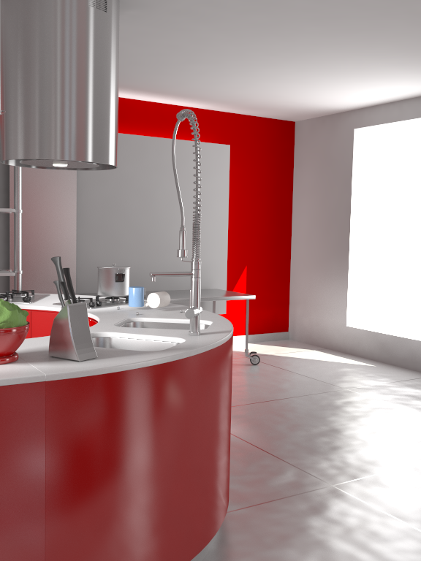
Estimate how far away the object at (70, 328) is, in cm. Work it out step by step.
Endpoints: (73, 303), (73, 360)
Real span ≈ 18.8 cm
Apparent span = 360 − 303 = 57 px
Focal length ≈ 650 px
Depth = focal length × real span ÷ apparent span = 650 × 18.8 ÷ 57 = 214.4 cm
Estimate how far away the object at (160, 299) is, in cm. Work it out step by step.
Endpoints: (146, 300), (170, 300)
Real span ≈ 12.3 cm
Apparent span = 170 − 146 = 24 px
Depth = focal length × real span ÷ apparent span = 650 × 12.3 ÷ 24 = 333.1 cm
